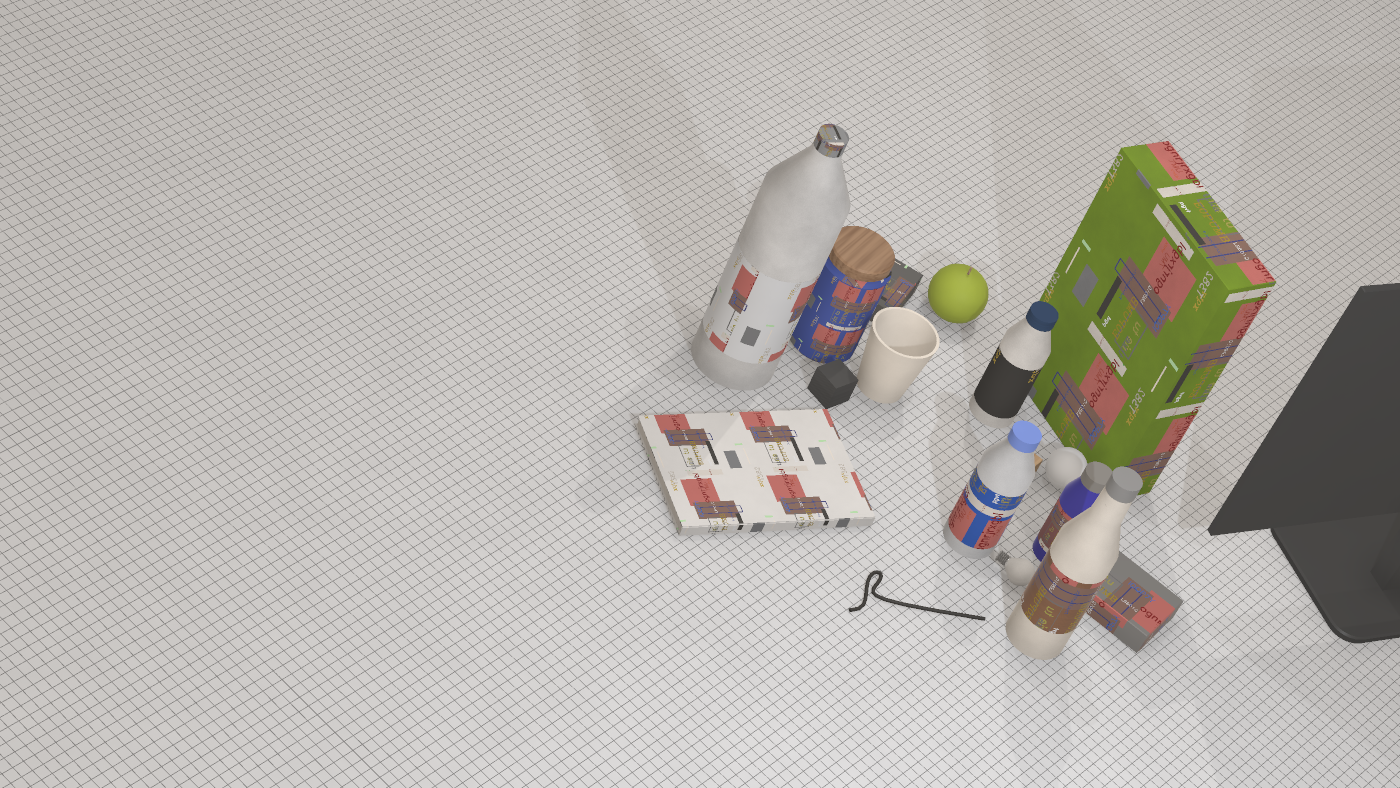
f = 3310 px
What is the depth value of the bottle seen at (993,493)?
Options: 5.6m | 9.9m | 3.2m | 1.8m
3.2m
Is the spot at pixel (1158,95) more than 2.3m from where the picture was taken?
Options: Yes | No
Yes
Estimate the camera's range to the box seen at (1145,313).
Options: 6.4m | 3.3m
3.3m
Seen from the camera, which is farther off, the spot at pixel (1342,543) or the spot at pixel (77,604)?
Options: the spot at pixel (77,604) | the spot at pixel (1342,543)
the spot at pixel (1342,543)
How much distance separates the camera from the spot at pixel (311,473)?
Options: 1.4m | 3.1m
3.1m
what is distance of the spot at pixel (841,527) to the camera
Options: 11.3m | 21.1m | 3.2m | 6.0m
3.2m
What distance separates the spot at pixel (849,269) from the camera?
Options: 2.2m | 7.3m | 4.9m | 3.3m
3.3m
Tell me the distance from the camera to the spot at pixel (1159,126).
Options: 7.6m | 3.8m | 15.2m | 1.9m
3.8m
